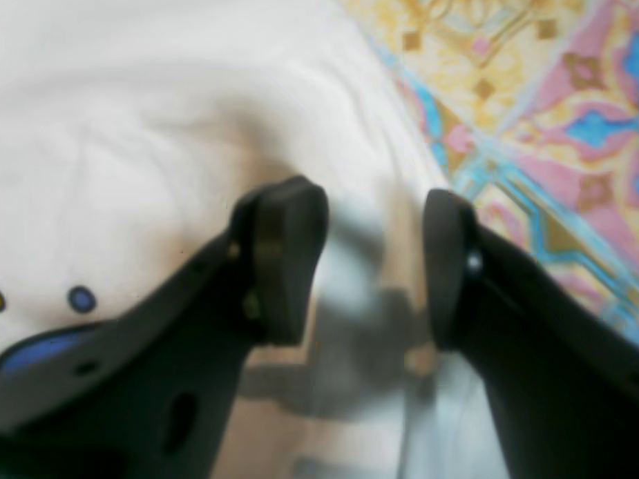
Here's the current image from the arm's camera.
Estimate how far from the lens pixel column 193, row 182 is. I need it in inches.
~6.4 inches.
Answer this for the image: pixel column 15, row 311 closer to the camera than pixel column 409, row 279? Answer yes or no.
No.
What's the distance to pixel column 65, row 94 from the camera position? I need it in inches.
~6.7 inches.
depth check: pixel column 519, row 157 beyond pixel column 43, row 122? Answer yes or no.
No.
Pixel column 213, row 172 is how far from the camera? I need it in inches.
~6.3 inches.
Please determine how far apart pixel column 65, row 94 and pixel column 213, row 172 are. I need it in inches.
~2.8 inches.
